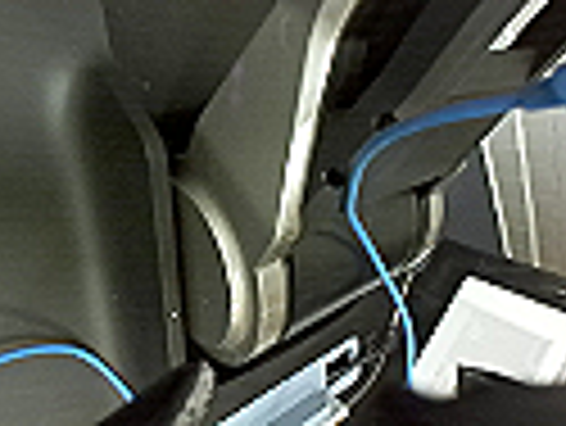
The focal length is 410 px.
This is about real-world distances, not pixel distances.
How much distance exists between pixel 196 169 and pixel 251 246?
0.050 m

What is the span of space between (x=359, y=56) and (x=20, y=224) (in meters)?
0.180

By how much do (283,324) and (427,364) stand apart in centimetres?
74.9

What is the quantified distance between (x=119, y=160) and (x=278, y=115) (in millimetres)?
91

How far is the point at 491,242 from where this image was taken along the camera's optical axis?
1661 mm

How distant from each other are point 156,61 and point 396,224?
187mm

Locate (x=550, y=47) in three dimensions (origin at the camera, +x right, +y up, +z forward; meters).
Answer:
(0.124, 0.077, 0.200)

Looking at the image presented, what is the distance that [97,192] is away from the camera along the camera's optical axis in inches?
8.38

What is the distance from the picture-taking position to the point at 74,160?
207 millimetres

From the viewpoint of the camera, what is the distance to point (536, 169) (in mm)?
1317

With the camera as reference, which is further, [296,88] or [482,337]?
[482,337]

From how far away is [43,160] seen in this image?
19.9 centimetres

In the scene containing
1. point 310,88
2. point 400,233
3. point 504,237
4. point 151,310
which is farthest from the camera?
point 504,237

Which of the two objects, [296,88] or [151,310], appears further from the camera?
[151,310]

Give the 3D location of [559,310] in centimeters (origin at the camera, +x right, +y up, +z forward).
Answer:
(52.9, -18.8, 81.3)

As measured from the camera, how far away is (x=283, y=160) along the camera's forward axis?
0.555 ft

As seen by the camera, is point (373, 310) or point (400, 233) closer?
point (400, 233)

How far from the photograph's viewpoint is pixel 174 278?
0.222 metres

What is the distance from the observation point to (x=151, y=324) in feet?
0.762

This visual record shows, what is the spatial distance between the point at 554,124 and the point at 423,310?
66.4 centimetres

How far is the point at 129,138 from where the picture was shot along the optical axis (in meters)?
0.198

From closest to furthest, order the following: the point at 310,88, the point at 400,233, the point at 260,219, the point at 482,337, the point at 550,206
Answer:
the point at 310,88 → the point at 260,219 → the point at 400,233 → the point at 482,337 → the point at 550,206

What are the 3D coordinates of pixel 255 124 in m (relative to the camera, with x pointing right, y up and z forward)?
(-0.012, 0.038, 0.174)
